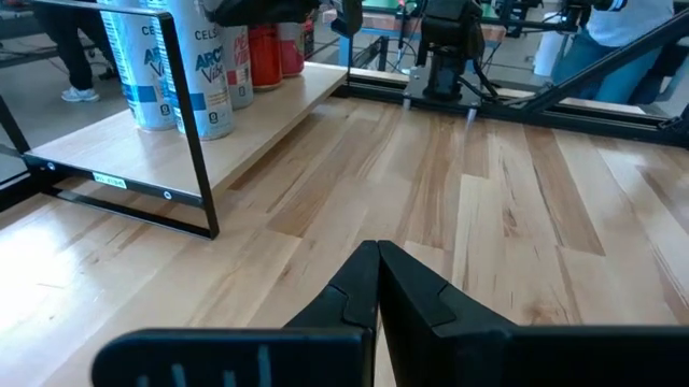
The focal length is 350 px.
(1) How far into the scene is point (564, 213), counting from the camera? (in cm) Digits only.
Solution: 36
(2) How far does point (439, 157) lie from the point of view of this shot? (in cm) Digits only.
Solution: 45
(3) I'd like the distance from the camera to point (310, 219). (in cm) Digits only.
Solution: 34
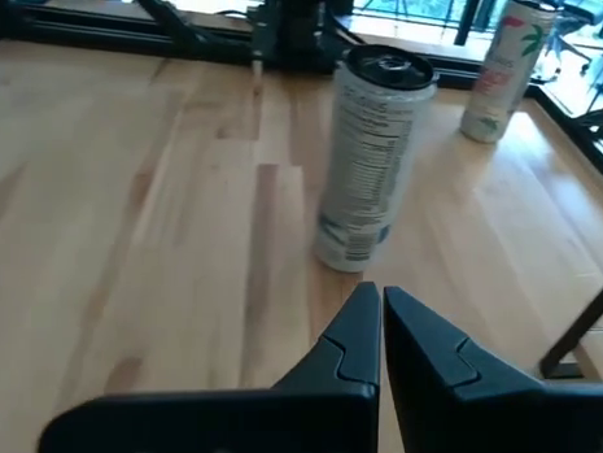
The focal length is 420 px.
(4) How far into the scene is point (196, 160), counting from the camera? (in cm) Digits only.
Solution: 42
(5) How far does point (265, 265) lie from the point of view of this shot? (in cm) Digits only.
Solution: 33
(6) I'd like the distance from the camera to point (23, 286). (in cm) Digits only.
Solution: 30
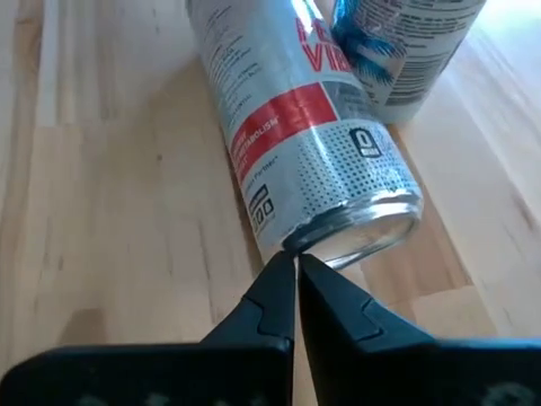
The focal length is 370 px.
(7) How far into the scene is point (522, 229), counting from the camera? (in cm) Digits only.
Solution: 17
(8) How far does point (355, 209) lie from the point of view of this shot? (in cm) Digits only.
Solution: 10
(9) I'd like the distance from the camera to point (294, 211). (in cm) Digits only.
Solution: 11
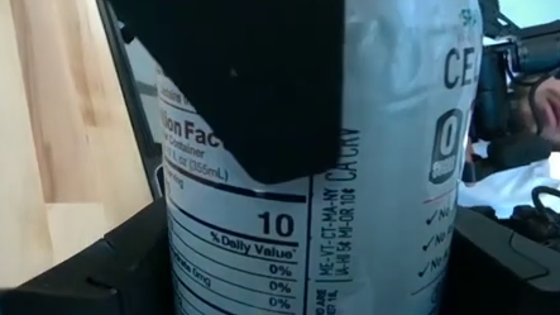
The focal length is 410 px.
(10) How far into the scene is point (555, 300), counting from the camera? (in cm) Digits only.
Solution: 6
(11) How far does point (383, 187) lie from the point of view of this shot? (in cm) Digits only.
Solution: 6
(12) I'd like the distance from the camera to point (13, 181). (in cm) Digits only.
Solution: 26
